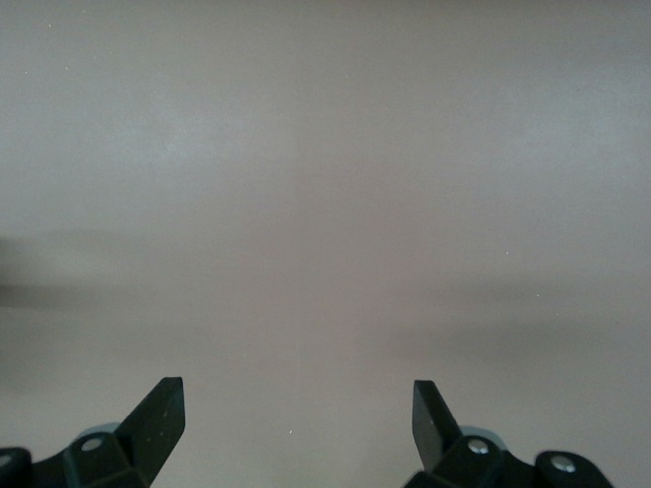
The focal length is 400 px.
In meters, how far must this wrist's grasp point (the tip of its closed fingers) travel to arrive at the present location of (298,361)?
0.45

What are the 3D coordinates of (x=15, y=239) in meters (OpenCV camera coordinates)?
(-0.464, -0.009, 0.579)

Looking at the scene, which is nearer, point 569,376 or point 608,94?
point 608,94

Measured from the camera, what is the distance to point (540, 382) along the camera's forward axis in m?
0.59

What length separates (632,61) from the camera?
0.53 meters

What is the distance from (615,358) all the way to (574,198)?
24.8 centimetres

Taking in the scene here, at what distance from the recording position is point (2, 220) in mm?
576

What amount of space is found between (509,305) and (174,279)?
0.49 meters

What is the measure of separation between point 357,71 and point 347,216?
19.9 cm

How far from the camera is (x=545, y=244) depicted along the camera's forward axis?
56.1 cm

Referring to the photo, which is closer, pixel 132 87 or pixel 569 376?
pixel 132 87

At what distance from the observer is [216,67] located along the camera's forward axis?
1.776ft

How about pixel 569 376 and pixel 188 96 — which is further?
pixel 569 376

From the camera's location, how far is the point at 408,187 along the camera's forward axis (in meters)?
0.56

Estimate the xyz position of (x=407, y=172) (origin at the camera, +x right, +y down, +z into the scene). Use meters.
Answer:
(0.112, -0.103, 0.554)

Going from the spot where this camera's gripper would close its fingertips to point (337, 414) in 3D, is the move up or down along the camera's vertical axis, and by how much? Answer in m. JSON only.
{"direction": "down", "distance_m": 0.200}

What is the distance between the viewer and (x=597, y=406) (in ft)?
1.93

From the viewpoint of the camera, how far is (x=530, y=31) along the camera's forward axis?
0.52m

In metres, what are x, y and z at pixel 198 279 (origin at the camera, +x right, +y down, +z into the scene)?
(-0.191, 0.050, 0.581)

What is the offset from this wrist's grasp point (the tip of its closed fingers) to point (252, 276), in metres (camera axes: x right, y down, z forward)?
(-0.100, -0.015, 0.415)

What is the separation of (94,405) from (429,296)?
0.55m

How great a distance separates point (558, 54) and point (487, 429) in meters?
0.55

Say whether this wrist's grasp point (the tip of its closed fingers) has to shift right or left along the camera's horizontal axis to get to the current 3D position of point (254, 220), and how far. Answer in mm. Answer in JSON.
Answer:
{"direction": "left", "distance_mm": 95}

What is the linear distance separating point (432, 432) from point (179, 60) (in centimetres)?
57.7

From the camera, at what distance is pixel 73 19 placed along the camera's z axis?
537 mm
